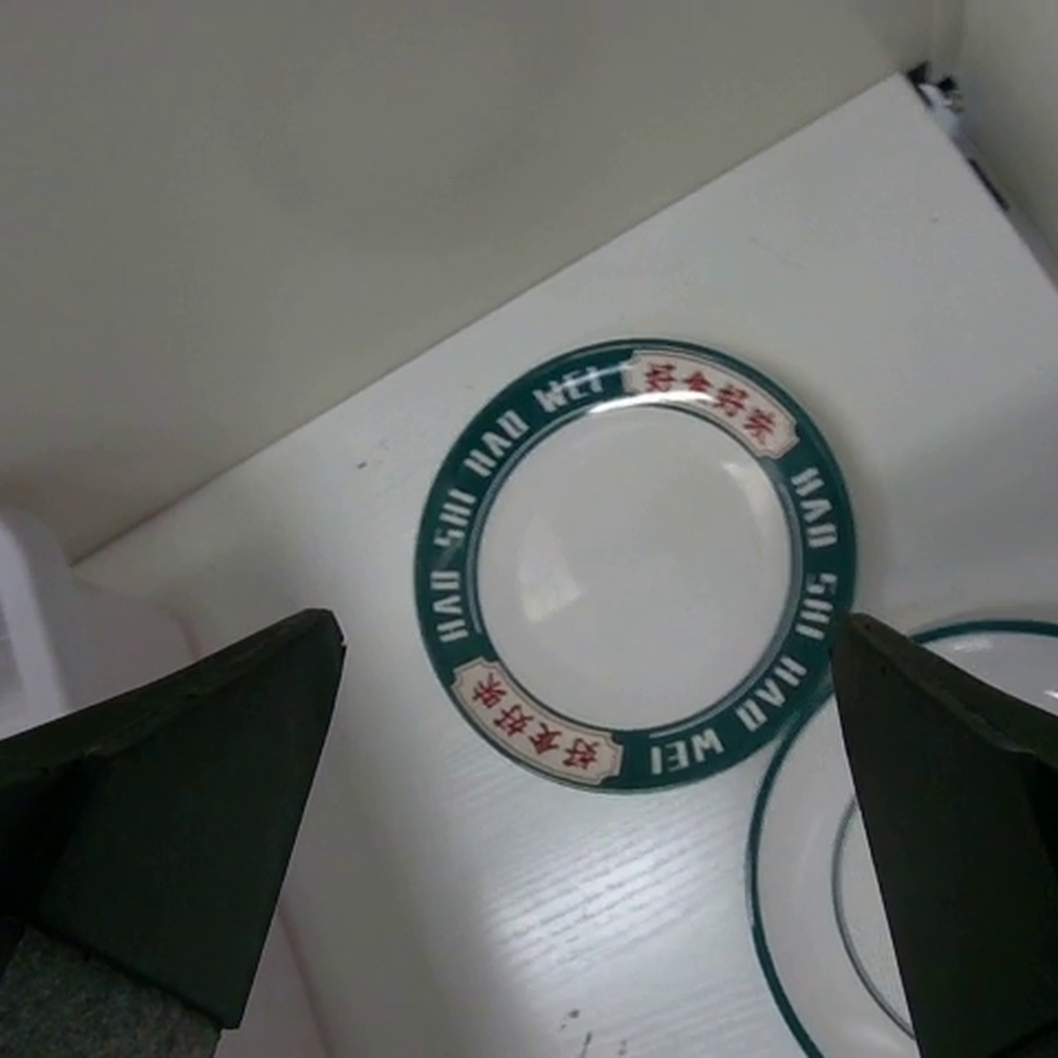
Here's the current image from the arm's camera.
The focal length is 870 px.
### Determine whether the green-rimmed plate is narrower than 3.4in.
no

